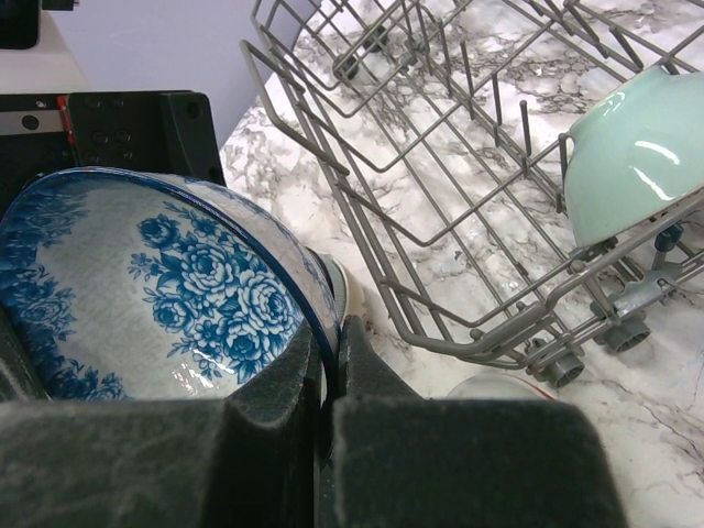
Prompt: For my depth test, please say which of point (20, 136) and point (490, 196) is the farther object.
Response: Looks like point (490, 196).

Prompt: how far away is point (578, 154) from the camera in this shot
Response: Looks like 0.240 m.

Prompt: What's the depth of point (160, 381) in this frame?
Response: The depth is 0.168 m.

